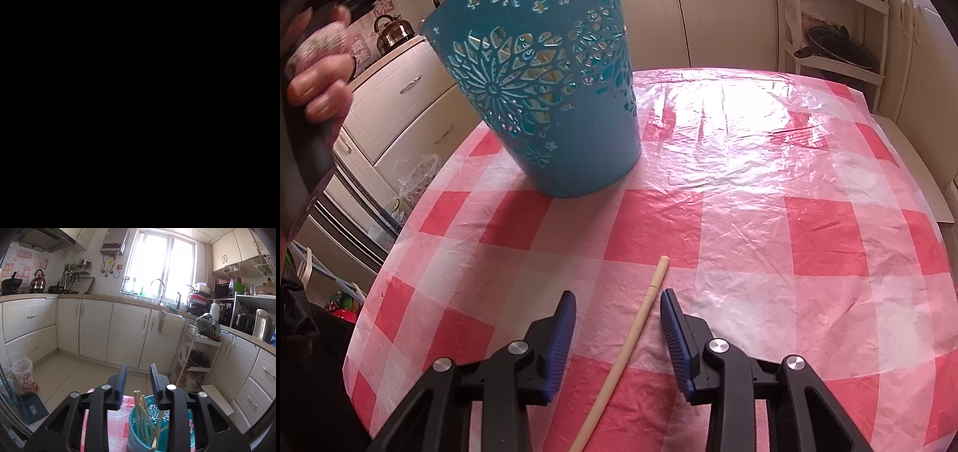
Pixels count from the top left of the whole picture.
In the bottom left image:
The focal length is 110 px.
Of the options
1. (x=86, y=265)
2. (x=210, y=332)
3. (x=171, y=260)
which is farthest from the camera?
(x=171, y=260)

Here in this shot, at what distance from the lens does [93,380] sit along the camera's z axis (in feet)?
3.058

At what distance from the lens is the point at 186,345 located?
905 mm

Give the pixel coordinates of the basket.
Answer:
[132, 440]

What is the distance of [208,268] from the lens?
1145 millimetres

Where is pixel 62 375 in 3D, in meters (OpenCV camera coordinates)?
(-0.766, 0.361, 0.843)

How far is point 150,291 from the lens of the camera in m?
1.478

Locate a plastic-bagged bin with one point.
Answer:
(23, 374)

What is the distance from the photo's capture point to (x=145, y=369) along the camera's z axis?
1.175 m

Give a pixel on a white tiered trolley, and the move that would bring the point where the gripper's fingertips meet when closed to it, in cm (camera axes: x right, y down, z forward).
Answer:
[198,352], offset (64.3, 9.5, 85.2)

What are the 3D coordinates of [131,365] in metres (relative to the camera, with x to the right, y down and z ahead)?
(-0.060, 0.292, 1.173)

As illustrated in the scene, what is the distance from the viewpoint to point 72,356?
3.906 ft

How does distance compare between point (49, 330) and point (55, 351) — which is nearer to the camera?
point (49, 330)

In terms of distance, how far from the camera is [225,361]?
70.1 cm

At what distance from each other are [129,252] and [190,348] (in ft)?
5.248

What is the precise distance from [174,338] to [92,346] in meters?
0.886

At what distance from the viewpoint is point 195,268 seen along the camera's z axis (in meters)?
1.279

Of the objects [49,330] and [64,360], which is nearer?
[49,330]

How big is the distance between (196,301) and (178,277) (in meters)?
0.583

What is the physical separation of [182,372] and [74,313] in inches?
49.85
